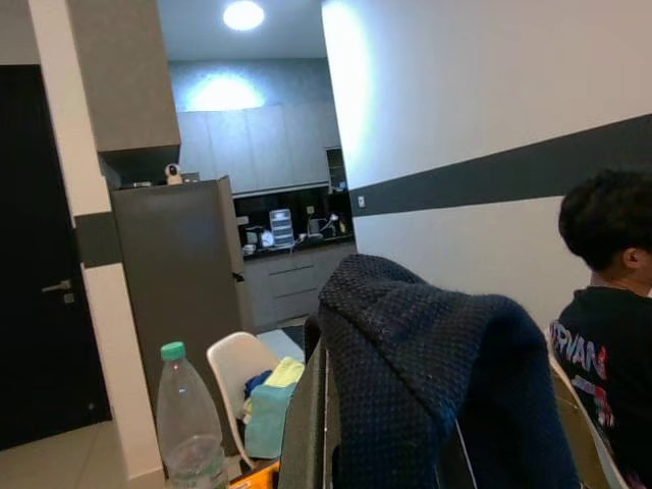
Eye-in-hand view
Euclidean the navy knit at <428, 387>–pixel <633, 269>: 97.5 cm.
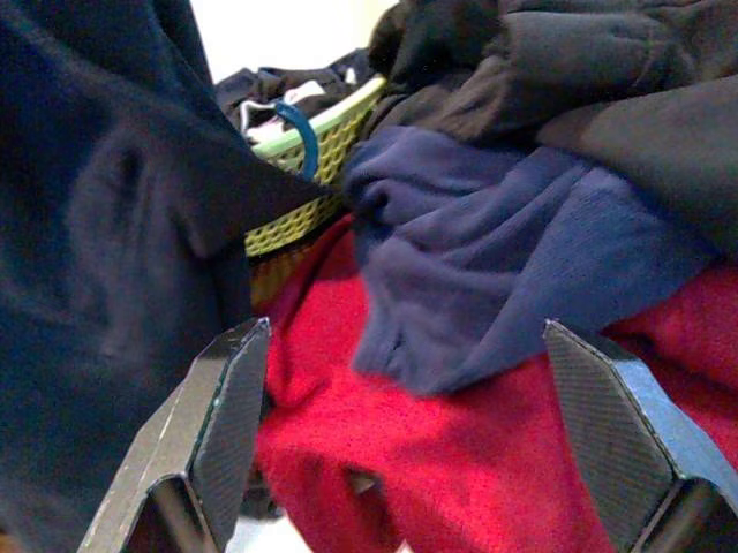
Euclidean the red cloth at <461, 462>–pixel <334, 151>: 24.6 cm.
